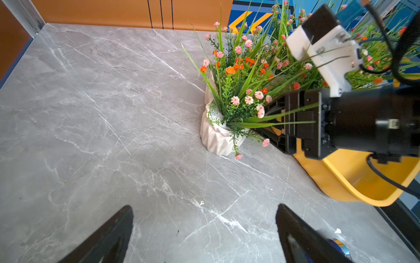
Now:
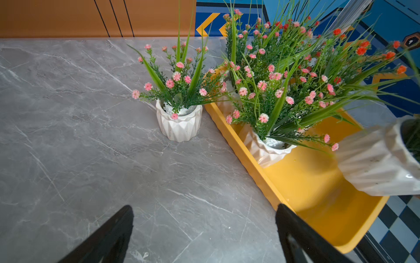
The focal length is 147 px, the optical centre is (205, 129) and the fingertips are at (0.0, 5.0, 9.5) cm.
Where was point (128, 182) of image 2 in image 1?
[181, 144]
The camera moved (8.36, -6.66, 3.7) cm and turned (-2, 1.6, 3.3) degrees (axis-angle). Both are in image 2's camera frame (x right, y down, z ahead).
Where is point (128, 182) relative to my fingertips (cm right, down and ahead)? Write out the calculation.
In image 1: (181, 144)
Lens distortion: small
With the camera's turn undone = (181, 144) rotated by (2, -1.6, -3.3) degrees = (178, 140)
Parallax in x = 178 - 128 = 50 px
Pixels from centre = 178 - 205 = -27 px
Depth = (focal length * move right - pixels from centre * move ahead) / parallax = (147 * 8.36 - (-27) * 3.7) / 50 = (1228.92 - (-99.9)) / 50 = 1328.82 / 50 = 26.6 cm
Right of the camera ≈ -14.0 cm
Down from the camera ≈ 9.0 cm
Offset = (right, down, depth) - fingertips = (-14.0, 9.0, 26.6) - (0.0, 5.0, 9.5) = (-14.0, 4.0, 17.1) cm
Is that point where the fingertips would close? no
